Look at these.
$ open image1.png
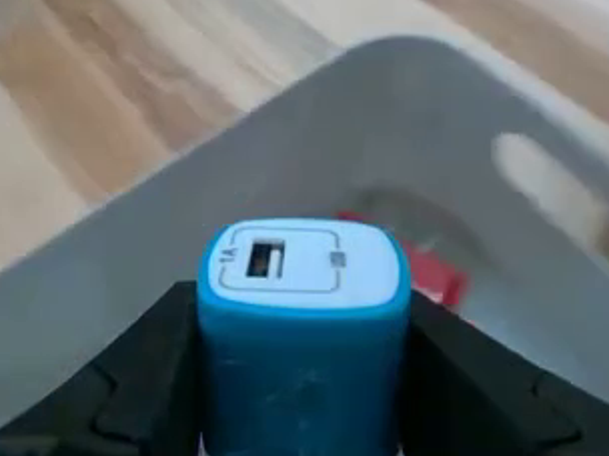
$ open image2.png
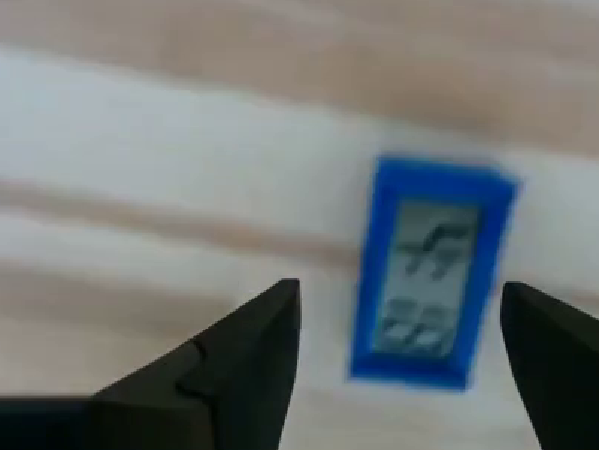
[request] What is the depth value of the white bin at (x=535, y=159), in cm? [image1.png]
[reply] The z-distance from the camera to the white bin at (x=535, y=159) is 19.3 cm.
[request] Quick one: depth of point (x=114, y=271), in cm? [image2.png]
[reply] The z-distance from the camera to point (x=114, y=271) is 14.5 cm.
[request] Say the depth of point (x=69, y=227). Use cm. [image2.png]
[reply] The depth of point (x=69, y=227) is 14.1 cm.
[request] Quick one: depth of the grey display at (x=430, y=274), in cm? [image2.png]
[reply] Measured from the camera, the grey display at (x=430, y=274) is 12.4 cm away.
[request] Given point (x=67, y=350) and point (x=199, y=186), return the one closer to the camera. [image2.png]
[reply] In the comparison between point (x=67, y=350) and point (x=199, y=186), the closer to the camera is point (x=199, y=186).
